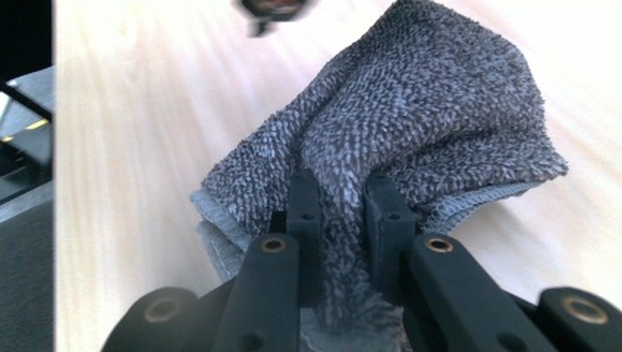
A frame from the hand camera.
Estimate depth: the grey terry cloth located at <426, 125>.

The camera is 9.0 cm from the grey terry cloth located at <426, 125>.

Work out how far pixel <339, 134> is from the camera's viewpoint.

I'd say 9.5 cm.

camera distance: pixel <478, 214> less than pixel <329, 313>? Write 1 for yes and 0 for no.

0

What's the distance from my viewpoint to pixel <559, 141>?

It's about 16.7 cm away.

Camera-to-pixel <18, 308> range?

The depth is 24.0 cm.

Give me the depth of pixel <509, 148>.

The camera is 9.6 cm from pixel <509, 148>.

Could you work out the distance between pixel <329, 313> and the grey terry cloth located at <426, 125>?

~5.7 cm

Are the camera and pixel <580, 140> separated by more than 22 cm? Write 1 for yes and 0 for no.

0

